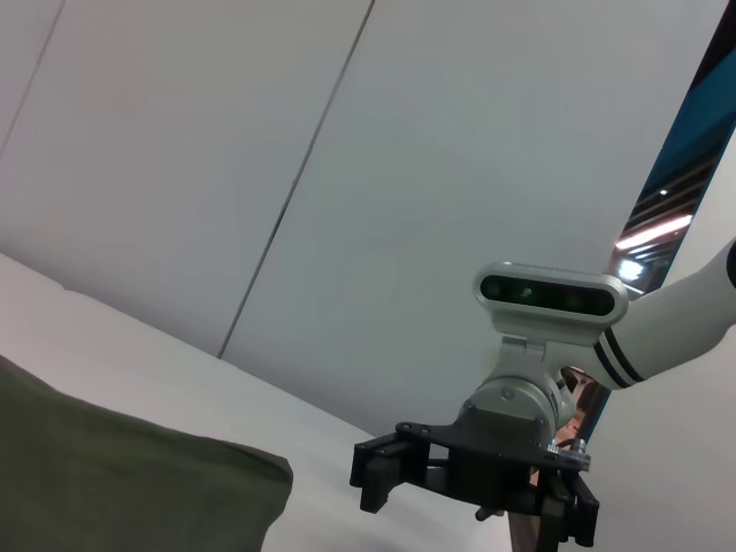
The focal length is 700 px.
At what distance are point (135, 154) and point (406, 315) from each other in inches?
15.36

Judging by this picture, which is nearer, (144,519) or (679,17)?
(144,519)

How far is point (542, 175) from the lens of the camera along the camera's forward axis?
81.5 cm

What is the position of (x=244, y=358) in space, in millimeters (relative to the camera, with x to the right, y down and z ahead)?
(-142, 96, 858)

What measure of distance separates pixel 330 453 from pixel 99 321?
0.30 metres

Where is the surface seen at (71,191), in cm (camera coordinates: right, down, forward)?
(-36.0, -11.1, 88.4)

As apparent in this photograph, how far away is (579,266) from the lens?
813 millimetres

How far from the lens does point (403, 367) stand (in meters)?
0.83

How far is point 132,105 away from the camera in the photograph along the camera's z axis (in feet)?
2.87

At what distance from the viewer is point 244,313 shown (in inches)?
33.81

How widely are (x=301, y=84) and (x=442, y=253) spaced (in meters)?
0.27

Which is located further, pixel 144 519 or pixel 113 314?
pixel 113 314

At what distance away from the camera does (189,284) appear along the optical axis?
2.841 feet

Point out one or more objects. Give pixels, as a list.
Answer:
- shirt (127, 483)

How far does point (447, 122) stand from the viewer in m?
0.83

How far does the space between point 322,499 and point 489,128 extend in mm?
480

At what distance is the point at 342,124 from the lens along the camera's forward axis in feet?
2.77
